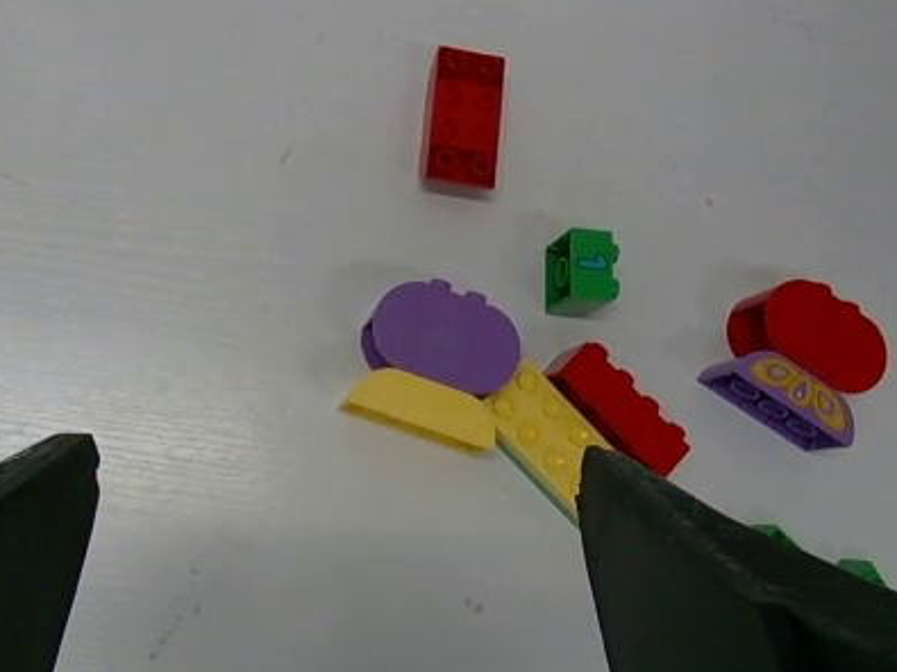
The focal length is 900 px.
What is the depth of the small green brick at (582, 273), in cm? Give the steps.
True span ≈ 3.7 cm
Opposite edges: (582, 230), (582, 314)
Span in the image = 314 − 230 = 84 px
Depth = focal length × true span ÷ span in the image = 900 × 3.7 ÷ 84 = 39.6 cm
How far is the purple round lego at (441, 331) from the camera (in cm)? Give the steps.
True span ≈ 6.3 cm
Opposite edges: (372, 313), (519, 353)
Span in the image = √((519 − 372)² + (353 − 313)²) = 152 px
Depth = focal length × true span ÷ span in the image = 900 × 6.3 ÷ 152 = 37.3 cm
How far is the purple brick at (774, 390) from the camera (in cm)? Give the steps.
True span ≈ 6.3 cm
Opposite edges: (731, 362), (850, 441)
Span in the image = √((850 − 731)² + (441 − 362)²) = 143 px
Depth = focal length × true span ÷ span in the image = 900 × 6.3 ÷ 143 = 39.7 cm
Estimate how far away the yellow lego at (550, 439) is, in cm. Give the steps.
True span ≈ 3.4 cm
Opposite edges: (521, 469), (577, 413)
Span in the image = √((577 − 521)² + (469 − 413)²) = 79 px
Depth = focal length × true span ÷ span in the image = 900 × 3.4 ÷ 79 = 38.7 cm
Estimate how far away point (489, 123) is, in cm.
39.8
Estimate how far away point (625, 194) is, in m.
0.424
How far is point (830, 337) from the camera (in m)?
0.395
